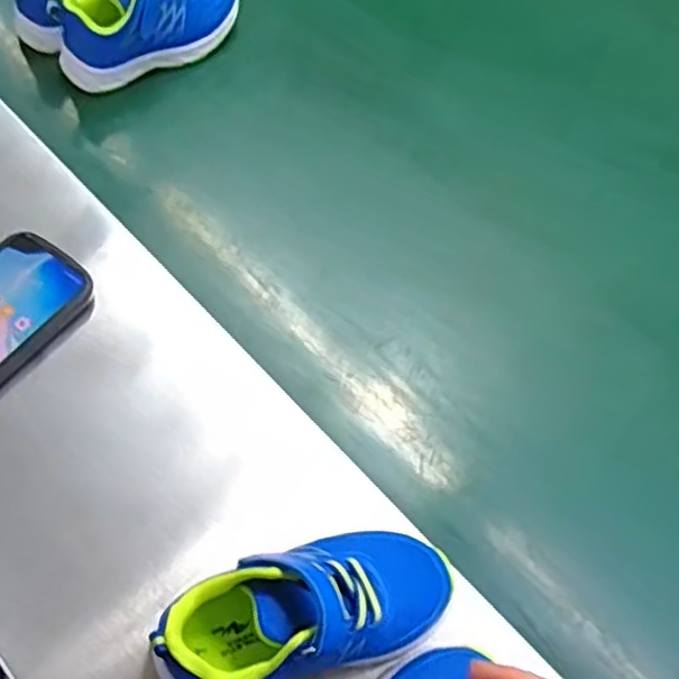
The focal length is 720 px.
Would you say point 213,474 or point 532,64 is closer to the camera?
point 213,474

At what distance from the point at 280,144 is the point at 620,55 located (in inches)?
11.53

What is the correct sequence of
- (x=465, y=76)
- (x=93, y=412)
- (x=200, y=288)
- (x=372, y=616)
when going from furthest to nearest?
(x=465, y=76)
(x=200, y=288)
(x=93, y=412)
(x=372, y=616)

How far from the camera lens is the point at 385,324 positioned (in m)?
0.550

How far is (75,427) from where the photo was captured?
43.4 centimetres

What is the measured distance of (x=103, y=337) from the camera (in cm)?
47.4

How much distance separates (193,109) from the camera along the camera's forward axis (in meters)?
0.650

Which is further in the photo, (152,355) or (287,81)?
(287,81)

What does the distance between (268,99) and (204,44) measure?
0.241ft

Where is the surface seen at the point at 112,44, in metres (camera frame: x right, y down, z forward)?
(-0.189, -0.236, 0.607)

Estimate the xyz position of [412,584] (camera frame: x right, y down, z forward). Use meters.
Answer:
(0.037, 0.130, 0.382)

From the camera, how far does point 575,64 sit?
2.338 feet

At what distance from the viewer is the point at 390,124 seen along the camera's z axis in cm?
67.0

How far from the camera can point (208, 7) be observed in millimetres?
654

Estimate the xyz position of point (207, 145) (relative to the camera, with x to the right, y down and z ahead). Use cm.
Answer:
(-11.7, -15.9, 63.1)

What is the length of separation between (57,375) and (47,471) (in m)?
0.068

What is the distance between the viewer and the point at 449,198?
0.641 metres

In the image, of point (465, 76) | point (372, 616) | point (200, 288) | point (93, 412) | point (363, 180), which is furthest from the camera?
point (465, 76)

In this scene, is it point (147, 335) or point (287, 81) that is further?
point (287, 81)

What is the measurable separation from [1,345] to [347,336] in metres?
0.241

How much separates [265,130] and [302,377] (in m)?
0.249

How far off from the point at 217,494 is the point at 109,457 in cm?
7.4

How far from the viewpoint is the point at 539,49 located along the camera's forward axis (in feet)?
2.371
